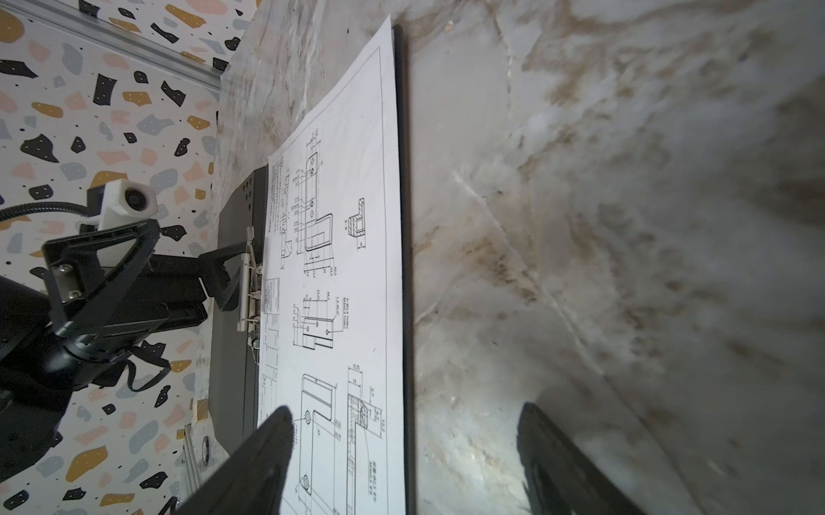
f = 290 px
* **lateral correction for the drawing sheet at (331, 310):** left
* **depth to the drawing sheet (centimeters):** 19
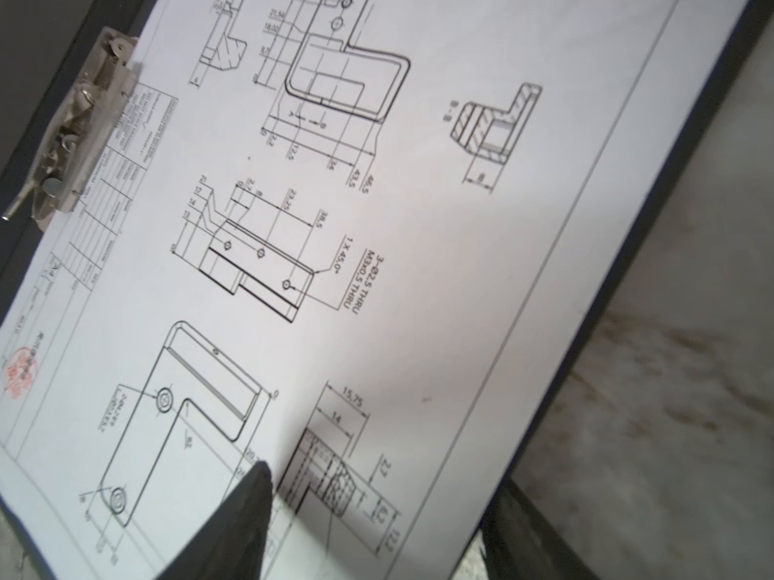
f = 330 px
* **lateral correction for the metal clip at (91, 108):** left
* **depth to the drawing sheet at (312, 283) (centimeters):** 11
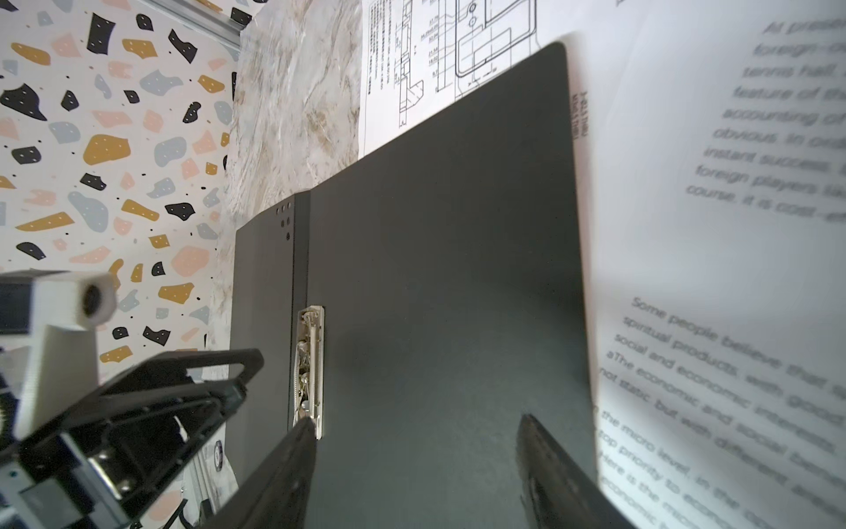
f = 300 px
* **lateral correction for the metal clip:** left
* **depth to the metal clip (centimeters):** 25
